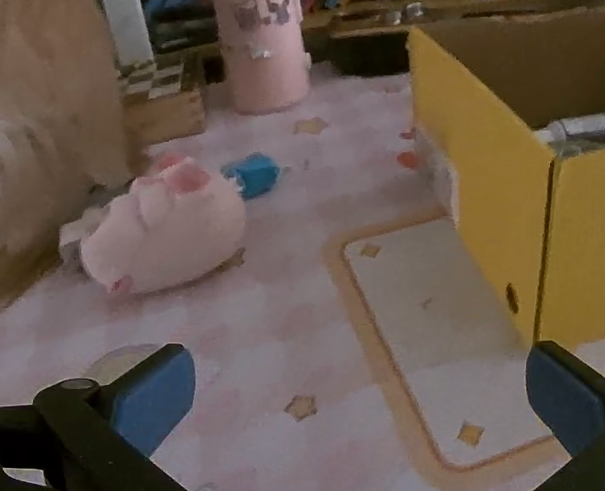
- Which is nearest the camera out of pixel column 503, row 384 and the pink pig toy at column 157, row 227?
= pixel column 503, row 384
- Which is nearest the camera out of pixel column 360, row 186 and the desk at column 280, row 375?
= desk at column 280, row 375
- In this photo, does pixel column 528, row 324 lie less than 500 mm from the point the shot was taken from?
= Yes
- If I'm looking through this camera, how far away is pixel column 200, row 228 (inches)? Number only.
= 13.9
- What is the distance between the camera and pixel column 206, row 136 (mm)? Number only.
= 570
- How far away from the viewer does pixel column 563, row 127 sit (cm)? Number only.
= 40.9
